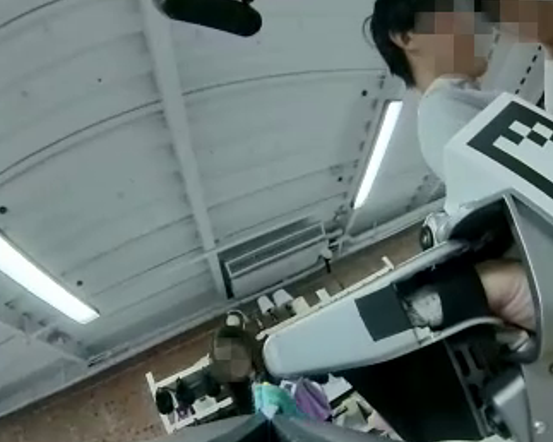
[INFO] larger camera distance the surface at (374, 67) or the surface at (211, 84): The surface at (374, 67).
[INFO] the surface at (120, 391) z distance from camera: 7.8 ft.
[INFO] front-most of the surface at (379, 180), the surface at (86, 319): The surface at (86, 319).
